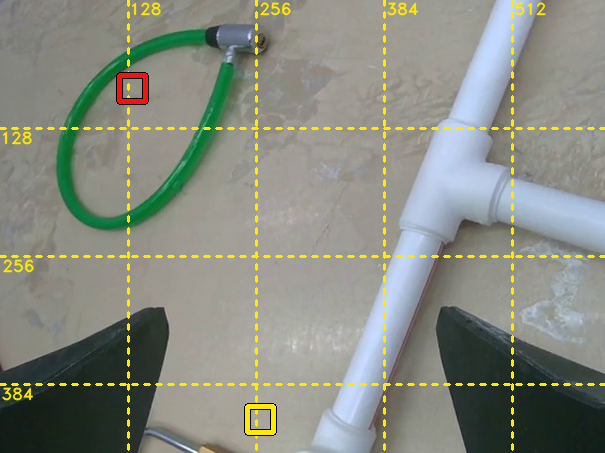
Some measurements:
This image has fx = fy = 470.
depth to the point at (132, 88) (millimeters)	470
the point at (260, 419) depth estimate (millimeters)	320
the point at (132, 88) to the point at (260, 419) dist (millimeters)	341
